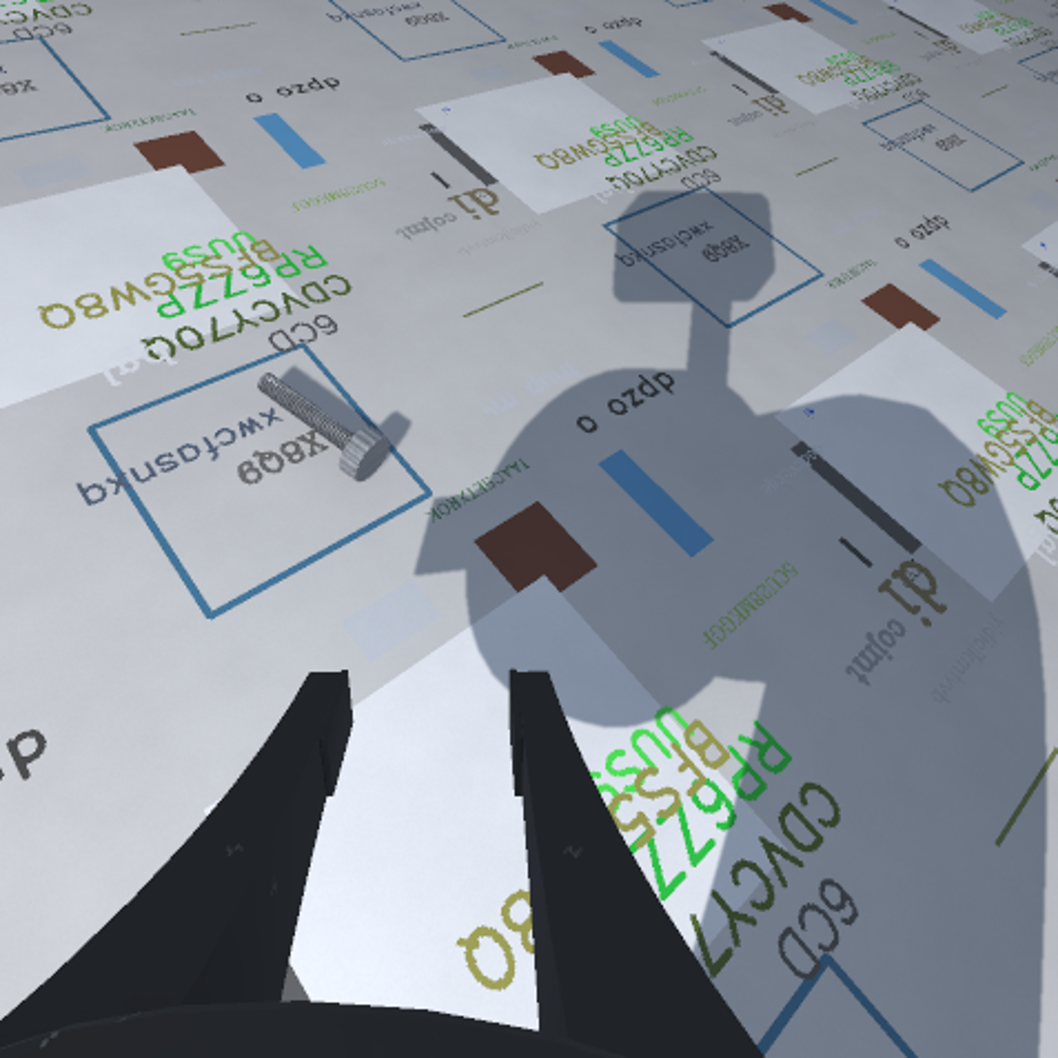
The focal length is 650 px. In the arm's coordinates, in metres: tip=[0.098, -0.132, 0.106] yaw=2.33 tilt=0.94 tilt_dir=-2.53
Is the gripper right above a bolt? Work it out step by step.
Bolt: pixel (355, 449)
Going straight down, the gripper lands at: (398, 771)
Error right in the picture: about -0.022 m
Error up in the picture: about 0.102 m
Picture right, in the arm's axes = (cos(yaw), sin(yaw)) = (cos(2.33), sin(2.33)) = (-0.688, 0.725)
Picture up, in the arm's axes = (-sin(yaw), cos(yaw)) = (-0.725, -0.688)
Move = error right * picture right + error up * picture up = -0.022 * (-0.688, 0.725) + 0.102 * (-0.725, -0.688) = (-0.059, -0.086) m
New position = tip + move = (0.098, -0.132) + (-0.059, -0.086) = (0.039, -0.218) m
Length of the move = sqrt((-0.059)^2 + (-0.086)^2) = 0.104 m
Lined up (within 0.02 m)? 0.104 >= 0.02, so no
